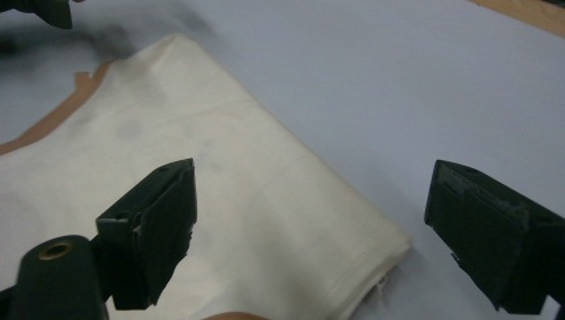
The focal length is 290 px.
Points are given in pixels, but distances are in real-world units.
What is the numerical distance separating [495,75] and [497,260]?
0.740 ft

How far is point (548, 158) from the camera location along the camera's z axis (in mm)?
185

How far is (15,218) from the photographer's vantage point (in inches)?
7.26

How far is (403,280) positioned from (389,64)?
18.0 centimetres

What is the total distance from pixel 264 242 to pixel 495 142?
16.7 centimetres

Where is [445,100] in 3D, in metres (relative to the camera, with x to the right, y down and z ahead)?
(0.125, -0.045, 0.220)

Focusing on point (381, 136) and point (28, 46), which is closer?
point (381, 136)

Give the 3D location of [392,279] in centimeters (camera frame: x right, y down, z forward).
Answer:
(5.6, 6.1, 14.7)

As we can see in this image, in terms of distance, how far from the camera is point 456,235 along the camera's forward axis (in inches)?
3.21

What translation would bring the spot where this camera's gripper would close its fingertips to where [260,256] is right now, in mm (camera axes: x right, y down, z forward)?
(-21, 46, 46)

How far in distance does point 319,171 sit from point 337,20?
0.192m

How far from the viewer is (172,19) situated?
329 mm

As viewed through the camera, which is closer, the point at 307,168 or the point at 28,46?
the point at 307,168

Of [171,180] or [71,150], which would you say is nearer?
[171,180]

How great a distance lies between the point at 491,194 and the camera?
0.071 meters

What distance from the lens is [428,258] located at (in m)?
0.152

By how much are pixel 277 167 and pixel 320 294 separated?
82mm

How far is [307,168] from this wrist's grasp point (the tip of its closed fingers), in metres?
0.079

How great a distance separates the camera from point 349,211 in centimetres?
17.0

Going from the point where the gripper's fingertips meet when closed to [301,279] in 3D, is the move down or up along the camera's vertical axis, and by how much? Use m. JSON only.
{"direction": "down", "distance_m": 0.055}

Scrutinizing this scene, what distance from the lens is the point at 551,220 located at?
61 millimetres

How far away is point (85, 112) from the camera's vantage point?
0.241 meters

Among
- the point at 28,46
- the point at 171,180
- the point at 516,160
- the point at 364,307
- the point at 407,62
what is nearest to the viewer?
the point at 171,180

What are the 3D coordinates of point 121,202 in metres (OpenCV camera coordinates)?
(-0.038, 0.010, 0.068)

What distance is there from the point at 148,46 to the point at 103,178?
0.165 meters

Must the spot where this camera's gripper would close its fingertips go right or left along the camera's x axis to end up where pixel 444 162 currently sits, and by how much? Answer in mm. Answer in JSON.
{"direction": "right", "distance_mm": 42}

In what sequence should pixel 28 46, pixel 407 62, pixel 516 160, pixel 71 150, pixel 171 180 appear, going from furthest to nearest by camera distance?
pixel 28 46, pixel 407 62, pixel 71 150, pixel 516 160, pixel 171 180
